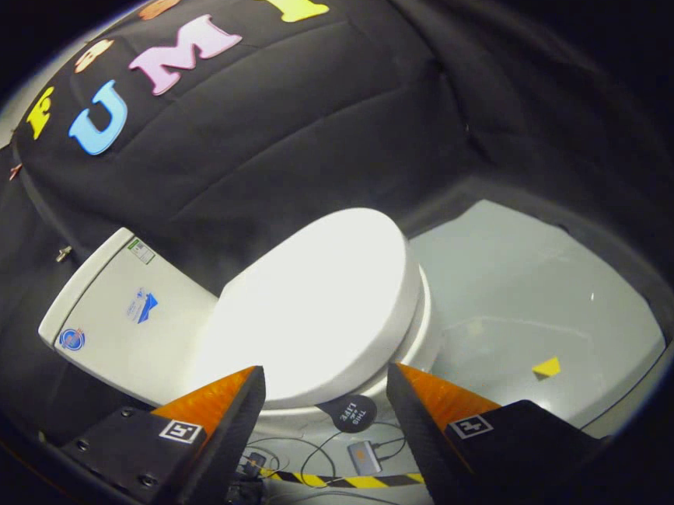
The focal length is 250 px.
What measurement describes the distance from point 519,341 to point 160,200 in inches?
49.04

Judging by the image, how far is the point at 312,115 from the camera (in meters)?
0.70

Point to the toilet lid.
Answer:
(321, 310)

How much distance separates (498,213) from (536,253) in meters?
0.25

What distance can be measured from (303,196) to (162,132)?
61.6 cm

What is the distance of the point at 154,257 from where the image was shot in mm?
505

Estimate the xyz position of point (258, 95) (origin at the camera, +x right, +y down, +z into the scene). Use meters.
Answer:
(-0.243, -0.580, 0.617)

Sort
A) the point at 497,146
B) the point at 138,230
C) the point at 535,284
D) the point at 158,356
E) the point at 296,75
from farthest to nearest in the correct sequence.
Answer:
the point at 138,230 > the point at 497,146 > the point at 296,75 > the point at 535,284 > the point at 158,356

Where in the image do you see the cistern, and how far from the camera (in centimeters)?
[123,317], 34.0 centimeters

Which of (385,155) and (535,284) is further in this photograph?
(385,155)

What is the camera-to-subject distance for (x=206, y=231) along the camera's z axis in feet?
3.00

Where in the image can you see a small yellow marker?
(547, 368)

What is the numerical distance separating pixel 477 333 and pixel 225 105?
1041 millimetres

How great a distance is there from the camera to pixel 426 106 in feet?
2.36

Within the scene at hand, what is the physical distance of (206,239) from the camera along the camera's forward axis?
3.089 feet

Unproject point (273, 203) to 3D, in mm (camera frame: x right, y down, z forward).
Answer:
(-236, -213, 899)

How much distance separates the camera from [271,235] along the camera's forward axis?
991 millimetres

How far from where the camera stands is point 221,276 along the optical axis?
42.87 inches

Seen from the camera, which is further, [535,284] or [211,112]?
[211,112]
